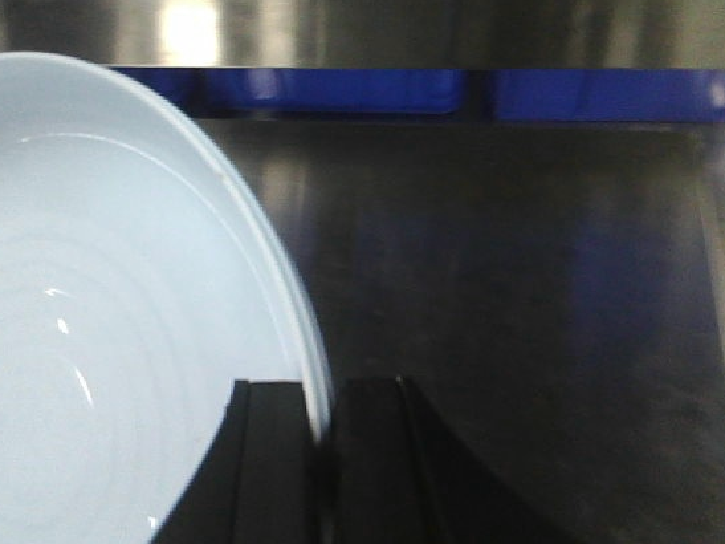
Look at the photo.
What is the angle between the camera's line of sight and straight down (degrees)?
36°.

